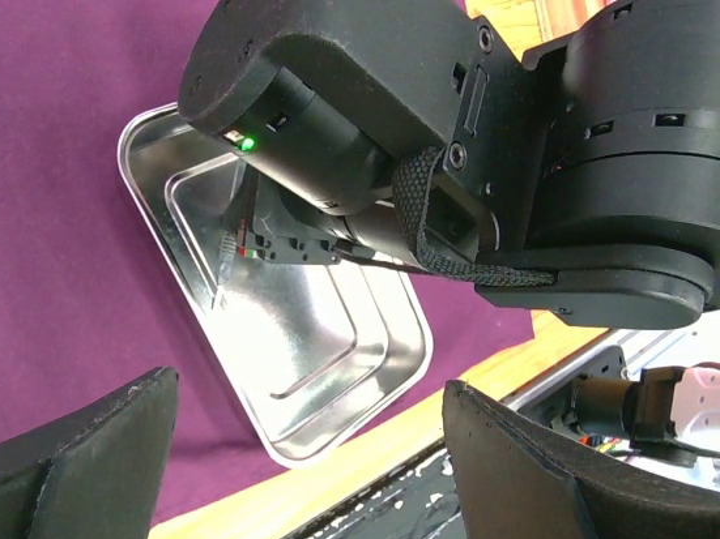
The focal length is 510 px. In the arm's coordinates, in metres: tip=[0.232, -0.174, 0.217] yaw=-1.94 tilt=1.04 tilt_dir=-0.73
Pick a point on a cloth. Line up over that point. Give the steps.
Cloth: pixel (33, 299)
Where the gripper would land: (146, 361)
Gap right in the picture ≈ -0.066 m
Gap up in the picture ≈ 0.035 m
Picture right, in the arm's axes = (cos(yaw), sin(yaw)) = (cos(-1.94), sin(-1.94)) = (-0.361, -0.933)
Picture up, in the arm's axes = (-sin(yaw), cos(yaw)) = (0.933, -0.361)
Move = gap right × picture right + gap up × picture up = -0.066 × (-0.361, -0.933) + 0.035 × (0.933, -0.361) = (0.056, 0.049) m
New position = tip + move = (0.232, -0.174) + (0.056, 0.049) = (0.288, -0.125) m
Length of the move = √(0.056² + 0.049²) = 0.074 m
Lined up before the move (within 0.02 m)? 0.074 ≥ 0.02, so no
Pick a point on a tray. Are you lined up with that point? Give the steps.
Tray: pixel (318, 345)
Where the gripper would land: (146, 361)
Gap right in the picture ≈ 0.129 m
Gap up in the picture ≈ 0.013 m
Picture right, in the arm's axes = (cos(yaw), sin(yaw)) = (cos(-1.94), sin(-1.94)) = (-0.361, -0.933)
Picture up, in the arm's axes = (-sin(yaw), cos(yaw)) = (0.933, -0.361)
Move = gap right × picture right + gap up × picture up = 0.129 × (-0.361, -0.933) + 0.013 × (0.933, -0.361) = (-0.034, -0.125) m
New position = tip + move = (0.232, -0.174) + (-0.034, -0.125) = (0.198, -0.299) m
Length of the move = √((-0.034)² + (-0.125)²) = 0.130 m
Lined up (within 0.02 m)? 0.130 ≥ 0.02, so no
